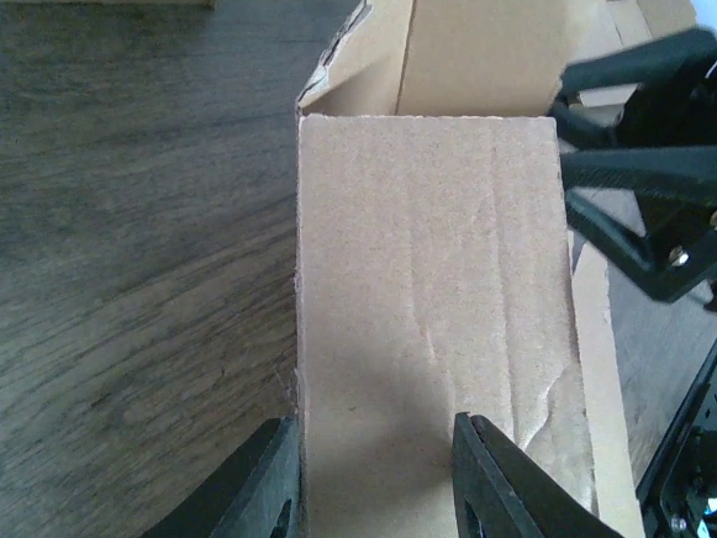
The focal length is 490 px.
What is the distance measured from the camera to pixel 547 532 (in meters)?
0.054

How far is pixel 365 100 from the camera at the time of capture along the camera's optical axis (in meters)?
0.113

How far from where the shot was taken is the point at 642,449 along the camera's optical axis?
1.466 feet

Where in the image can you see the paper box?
(431, 278)

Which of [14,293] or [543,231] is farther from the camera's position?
[14,293]

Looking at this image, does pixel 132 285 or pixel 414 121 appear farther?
pixel 132 285

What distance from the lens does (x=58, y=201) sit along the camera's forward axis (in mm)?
211

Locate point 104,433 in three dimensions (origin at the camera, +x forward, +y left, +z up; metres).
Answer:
(0.203, 0.106, -0.069)

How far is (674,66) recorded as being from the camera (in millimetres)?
188

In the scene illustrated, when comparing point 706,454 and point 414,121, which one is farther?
point 706,454

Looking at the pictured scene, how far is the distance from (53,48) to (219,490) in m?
0.236

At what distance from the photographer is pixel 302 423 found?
0.089 meters

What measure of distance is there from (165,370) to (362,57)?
170 mm

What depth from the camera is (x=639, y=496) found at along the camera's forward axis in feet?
1.400

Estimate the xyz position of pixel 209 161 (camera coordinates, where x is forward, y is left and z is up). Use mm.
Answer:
(254, 78, 56)

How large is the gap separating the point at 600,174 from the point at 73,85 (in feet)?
0.745

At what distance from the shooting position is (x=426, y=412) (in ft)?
0.307

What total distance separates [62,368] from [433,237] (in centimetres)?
17.4
